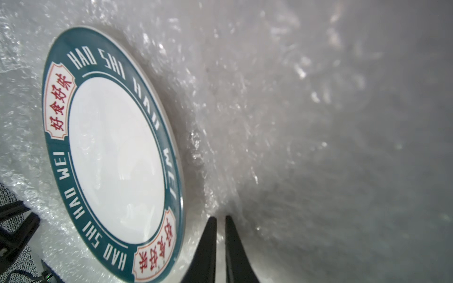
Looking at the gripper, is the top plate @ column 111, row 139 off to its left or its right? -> left
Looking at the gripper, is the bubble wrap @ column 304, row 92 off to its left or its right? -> right
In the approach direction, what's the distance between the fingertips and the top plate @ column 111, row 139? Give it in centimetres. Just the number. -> 5.5
